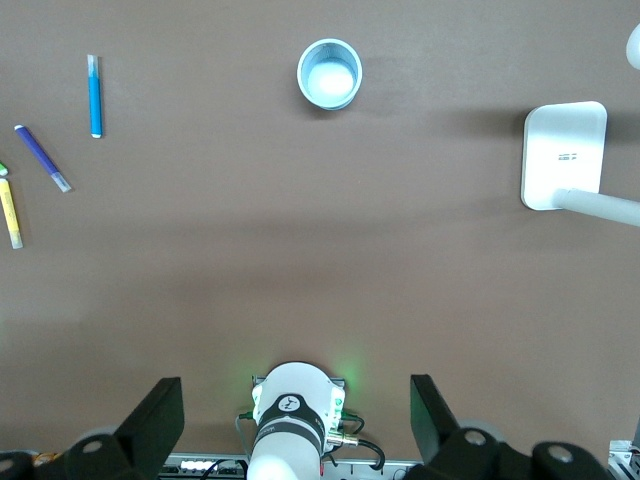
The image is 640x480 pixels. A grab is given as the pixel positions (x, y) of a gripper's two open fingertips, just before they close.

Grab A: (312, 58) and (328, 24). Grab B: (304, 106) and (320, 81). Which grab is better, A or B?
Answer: B

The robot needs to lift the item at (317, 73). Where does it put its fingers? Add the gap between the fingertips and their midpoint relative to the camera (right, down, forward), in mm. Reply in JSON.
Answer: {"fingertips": [[293, 75], [347, 39]], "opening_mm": 90, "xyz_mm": [-3, -264, 553]}

